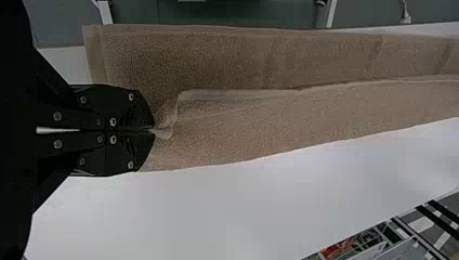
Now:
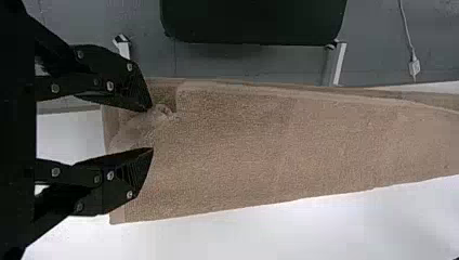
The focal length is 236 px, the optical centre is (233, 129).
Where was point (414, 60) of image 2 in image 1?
[405, 16]
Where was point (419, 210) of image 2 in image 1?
[398, 156]
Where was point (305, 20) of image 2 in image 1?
out of view
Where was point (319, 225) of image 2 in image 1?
[305, 170]
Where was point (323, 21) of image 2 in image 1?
out of view
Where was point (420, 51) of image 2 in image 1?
[412, 7]
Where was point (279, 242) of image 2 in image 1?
[268, 185]
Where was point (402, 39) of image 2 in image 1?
out of view
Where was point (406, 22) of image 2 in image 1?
out of view
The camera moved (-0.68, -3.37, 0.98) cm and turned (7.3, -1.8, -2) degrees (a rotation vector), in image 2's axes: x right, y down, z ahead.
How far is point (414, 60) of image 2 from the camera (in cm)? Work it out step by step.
Match in image 1: (405, 16)
Lens distortion: small
With the camera's turn undone = (405, 16) rotated by (-7.3, 1.8, 2) degrees = (411, 55)
Shift in y = 55 - 60 = -5 px, too small to triangulate
Depth ≈ 139.6 cm
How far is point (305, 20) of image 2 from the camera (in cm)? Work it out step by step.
Match in image 1: out of view, so can't triangulate
Depth ≈ 78.0 cm
